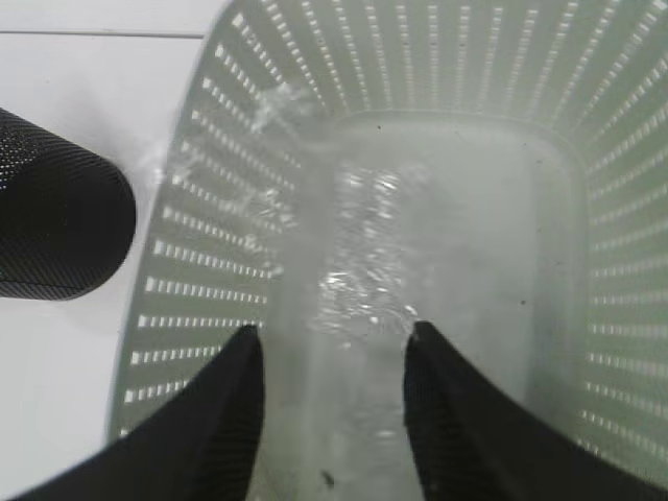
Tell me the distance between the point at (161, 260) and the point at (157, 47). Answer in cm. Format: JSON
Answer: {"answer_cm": 16.6}
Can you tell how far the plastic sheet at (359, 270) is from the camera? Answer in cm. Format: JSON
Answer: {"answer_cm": 22.9}
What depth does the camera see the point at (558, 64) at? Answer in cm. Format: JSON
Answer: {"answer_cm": 18.4}
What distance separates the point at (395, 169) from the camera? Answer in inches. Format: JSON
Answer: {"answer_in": 9.2}
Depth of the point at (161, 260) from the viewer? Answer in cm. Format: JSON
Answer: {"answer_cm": 16.1}
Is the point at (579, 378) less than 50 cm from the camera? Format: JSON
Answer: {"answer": true}
